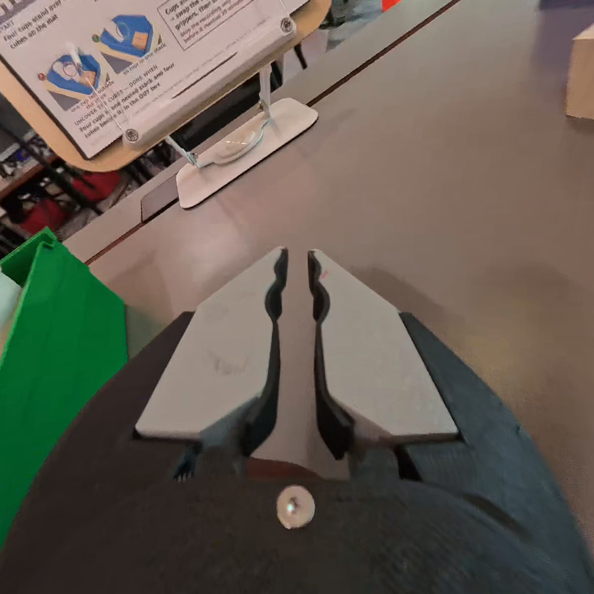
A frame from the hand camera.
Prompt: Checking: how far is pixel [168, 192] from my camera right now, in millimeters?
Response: 515

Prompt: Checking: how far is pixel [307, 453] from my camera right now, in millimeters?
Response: 176

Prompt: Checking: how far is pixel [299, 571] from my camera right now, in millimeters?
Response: 45

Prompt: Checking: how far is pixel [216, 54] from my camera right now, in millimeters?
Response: 317

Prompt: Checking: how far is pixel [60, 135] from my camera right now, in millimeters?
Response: 322

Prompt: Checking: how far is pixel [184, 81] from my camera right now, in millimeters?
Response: 320

